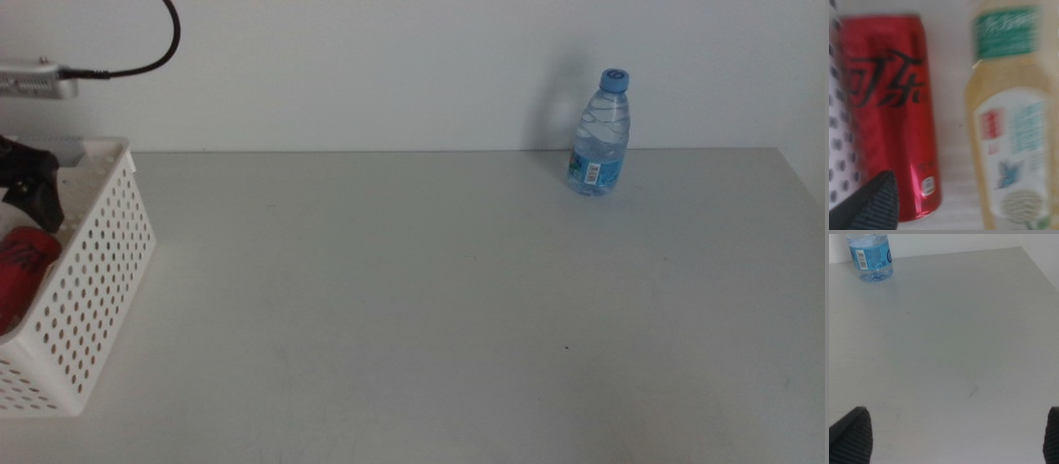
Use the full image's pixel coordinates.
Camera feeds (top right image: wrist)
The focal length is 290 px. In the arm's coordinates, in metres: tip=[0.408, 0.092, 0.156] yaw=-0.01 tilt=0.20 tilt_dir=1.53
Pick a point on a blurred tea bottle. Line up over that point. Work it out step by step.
Blurred tea bottle: pixel (1013, 122)
Spot straight below the gripper: (983, 141)
Offset right in the image ~ 0.020 m
Offset up in the image ~ 0.014 m
Image right, in the arm's axes = (cos(yaw), sin(yaw)) = (cos(-0.01), sin(-0.01)) = (1.000, -0.010)
Image up, in the arm's axes = (-sin(yaw), cos(yaw)) = (0.010, 1.000)
Move = offset right * image right + offset up * image up = 0.020 * (1.000, -0.010) + 0.014 * (0.010, 1.000) = (0.020, 0.014) m
Goal = tip + move = (0.408, 0.092) + (0.020, 0.014) = (0.428, 0.106) m
Distance to move = sqrt(0.020**2 + 0.014**2) = 0.024 m
Lined up before moving (within 0.02 m)? 0.024 >= 0.02, so no
